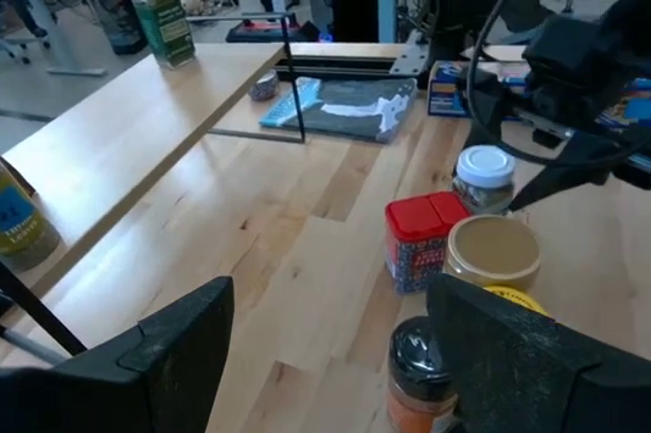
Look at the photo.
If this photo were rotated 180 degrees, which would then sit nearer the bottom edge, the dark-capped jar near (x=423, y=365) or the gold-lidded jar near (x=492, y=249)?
the gold-lidded jar

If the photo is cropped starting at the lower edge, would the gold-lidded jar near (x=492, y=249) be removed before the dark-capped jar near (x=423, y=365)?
no

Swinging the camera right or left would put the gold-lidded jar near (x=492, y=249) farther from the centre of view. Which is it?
left

